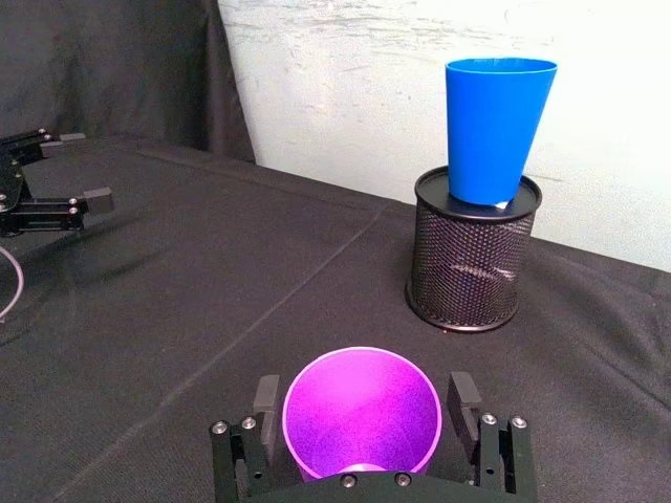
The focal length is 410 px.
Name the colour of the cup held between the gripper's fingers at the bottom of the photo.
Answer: Bright purple
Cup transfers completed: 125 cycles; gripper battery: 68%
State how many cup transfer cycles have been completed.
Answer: 125 cycles have been completed.
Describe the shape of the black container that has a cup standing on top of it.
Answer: The black container is cylindrical.
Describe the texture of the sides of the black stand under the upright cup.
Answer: A fine mesh
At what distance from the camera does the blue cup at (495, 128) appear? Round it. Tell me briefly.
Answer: 23 cm.
